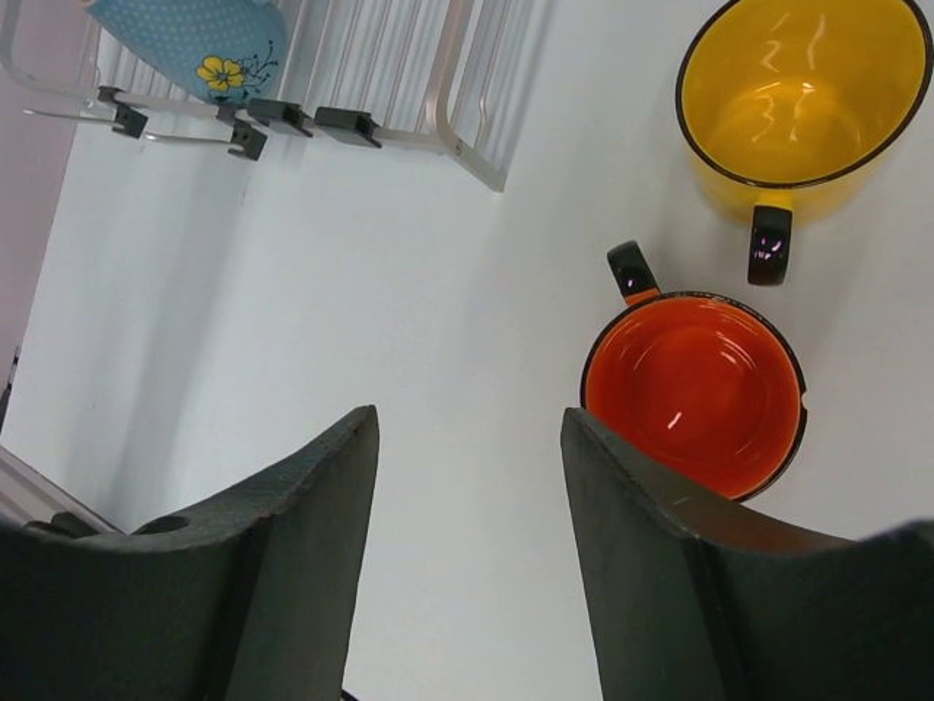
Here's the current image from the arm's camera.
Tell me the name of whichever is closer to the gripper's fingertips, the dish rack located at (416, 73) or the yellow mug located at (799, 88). yellow mug
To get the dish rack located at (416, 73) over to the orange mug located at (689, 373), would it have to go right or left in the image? right
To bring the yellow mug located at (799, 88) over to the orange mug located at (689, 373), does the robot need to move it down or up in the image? down
